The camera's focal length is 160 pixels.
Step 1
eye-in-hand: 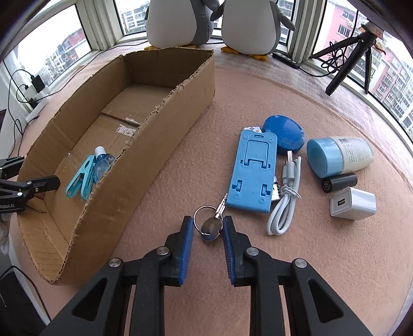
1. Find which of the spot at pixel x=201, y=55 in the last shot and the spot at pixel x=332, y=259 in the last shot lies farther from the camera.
the spot at pixel x=201, y=55 in the last shot
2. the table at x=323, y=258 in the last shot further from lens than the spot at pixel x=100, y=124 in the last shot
no
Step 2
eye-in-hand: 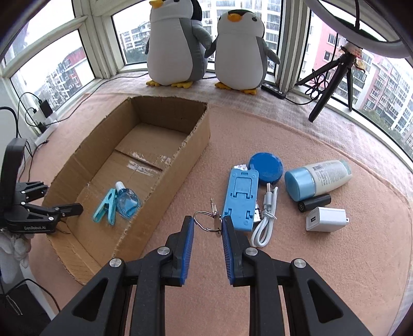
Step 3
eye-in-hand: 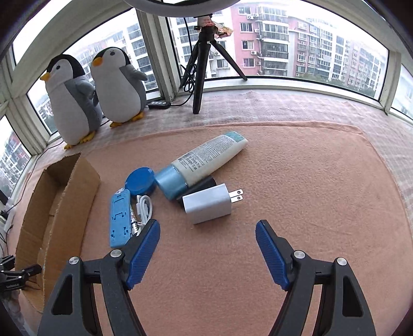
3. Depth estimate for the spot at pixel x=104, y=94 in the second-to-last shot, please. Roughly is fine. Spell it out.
forty-one centimetres
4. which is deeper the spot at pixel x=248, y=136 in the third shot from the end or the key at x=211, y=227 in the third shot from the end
the spot at pixel x=248, y=136 in the third shot from the end
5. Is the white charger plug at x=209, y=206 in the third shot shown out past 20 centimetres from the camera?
no
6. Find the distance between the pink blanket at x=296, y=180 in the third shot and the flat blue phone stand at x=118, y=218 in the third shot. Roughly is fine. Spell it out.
twenty-four centimetres
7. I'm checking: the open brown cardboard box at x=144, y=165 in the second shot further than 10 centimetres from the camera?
yes
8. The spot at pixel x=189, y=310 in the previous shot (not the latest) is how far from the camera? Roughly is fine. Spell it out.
thirteen centimetres
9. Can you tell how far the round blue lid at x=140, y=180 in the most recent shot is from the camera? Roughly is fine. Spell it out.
twenty-one centimetres
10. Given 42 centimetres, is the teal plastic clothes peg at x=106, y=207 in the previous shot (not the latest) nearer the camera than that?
yes
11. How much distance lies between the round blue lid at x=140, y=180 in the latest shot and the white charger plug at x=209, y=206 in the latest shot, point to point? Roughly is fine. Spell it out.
twelve centimetres
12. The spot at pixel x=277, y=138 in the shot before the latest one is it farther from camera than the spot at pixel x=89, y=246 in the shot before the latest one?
yes
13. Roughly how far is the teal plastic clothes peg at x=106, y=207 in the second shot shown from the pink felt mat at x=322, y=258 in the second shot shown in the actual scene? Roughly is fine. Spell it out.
twenty-nine centimetres
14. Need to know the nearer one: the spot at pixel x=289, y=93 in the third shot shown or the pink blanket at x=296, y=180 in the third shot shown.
the pink blanket at x=296, y=180 in the third shot shown
